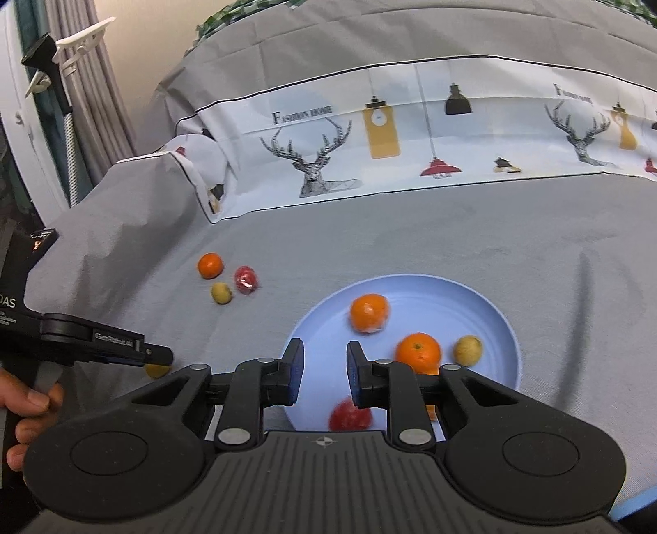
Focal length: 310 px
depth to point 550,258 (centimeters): 30.3
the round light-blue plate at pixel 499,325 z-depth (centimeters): 23.5
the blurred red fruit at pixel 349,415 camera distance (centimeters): 20.3
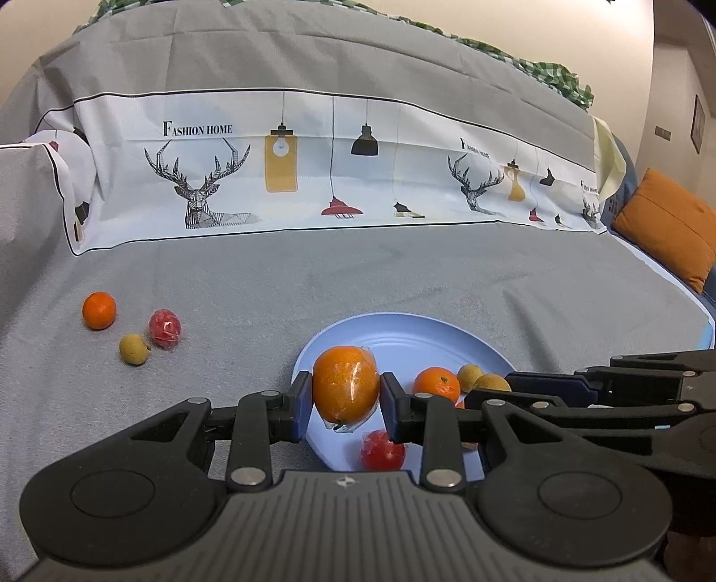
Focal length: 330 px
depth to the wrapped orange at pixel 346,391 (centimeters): 13.7
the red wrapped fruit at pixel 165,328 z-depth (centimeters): 25.5
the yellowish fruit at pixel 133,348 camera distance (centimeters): 23.1
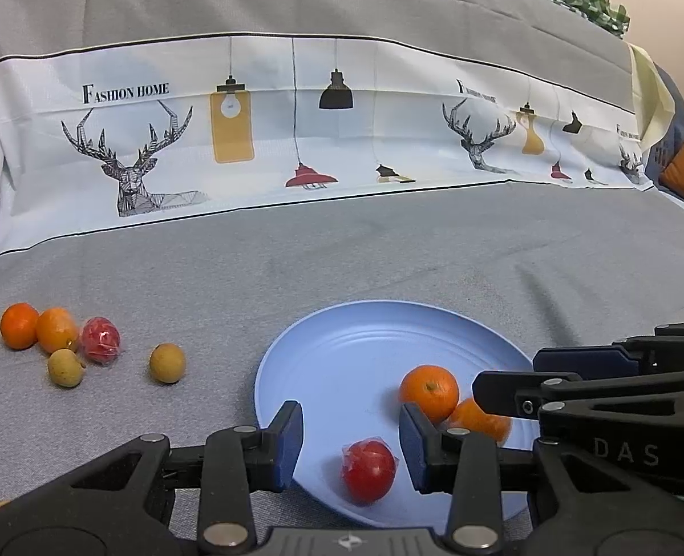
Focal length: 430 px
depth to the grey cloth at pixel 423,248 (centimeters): 47.8
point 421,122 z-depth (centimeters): 71.5
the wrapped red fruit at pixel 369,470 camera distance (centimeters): 19.9
